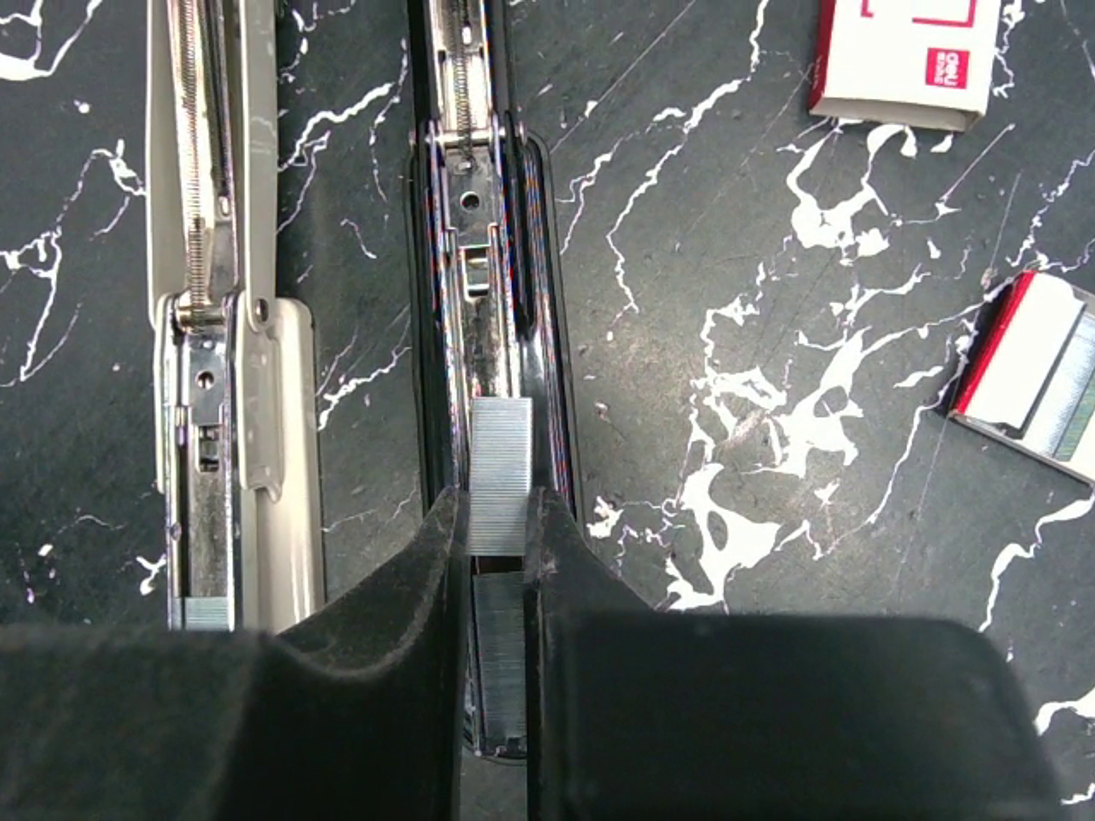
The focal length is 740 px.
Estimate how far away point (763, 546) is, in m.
0.19
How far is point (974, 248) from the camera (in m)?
0.18
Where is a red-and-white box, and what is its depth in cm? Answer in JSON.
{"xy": [905, 50], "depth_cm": 17.5}
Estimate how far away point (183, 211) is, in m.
0.17
